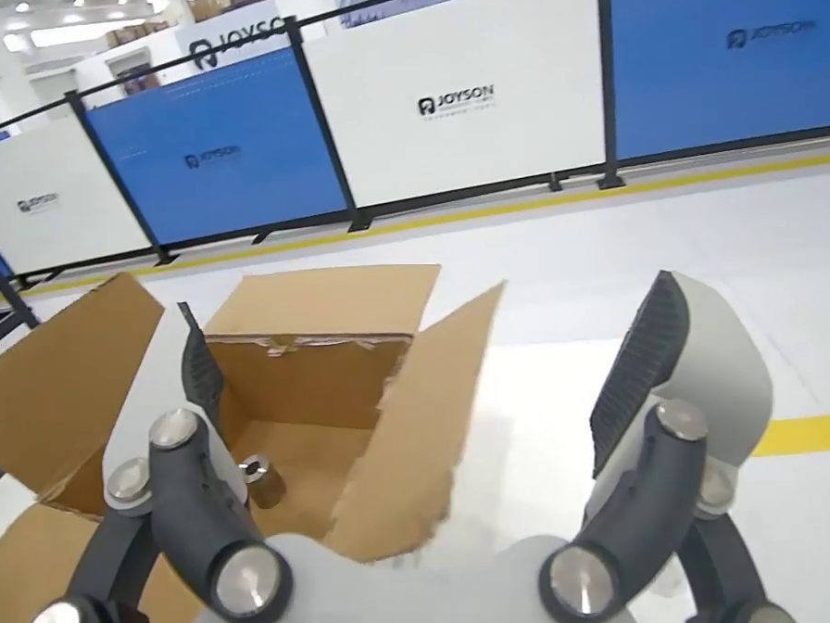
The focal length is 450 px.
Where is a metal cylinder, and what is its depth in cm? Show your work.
Pixel: (267, 489)
Edges: (255, 455), (273, 506)
Span in pixels = sqrt((273 - 255)^2 + (506 - 455)^2) = 54 px
Physical span ≈ 6.0 cm
Depth = focal length * physical span / span in pixels = 450 * 6.0 / 54 = 50.0 cm
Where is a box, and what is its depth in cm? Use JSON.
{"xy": [358, 404], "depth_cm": 53.3}
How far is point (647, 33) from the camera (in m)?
2.126
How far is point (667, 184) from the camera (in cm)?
230.8
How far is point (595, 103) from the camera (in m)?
2.325
